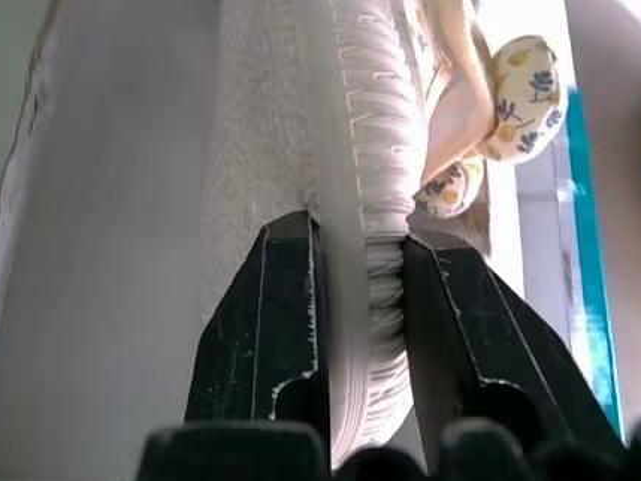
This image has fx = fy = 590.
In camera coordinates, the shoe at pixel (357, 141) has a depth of 9.2 cm.
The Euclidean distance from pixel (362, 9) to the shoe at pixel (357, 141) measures 2.7 cm.
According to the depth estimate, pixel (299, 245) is 8.3 cm from the camera.
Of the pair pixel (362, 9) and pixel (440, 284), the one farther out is pixel (362, 9).
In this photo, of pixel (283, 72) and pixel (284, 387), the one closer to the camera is pixel (284, 387).
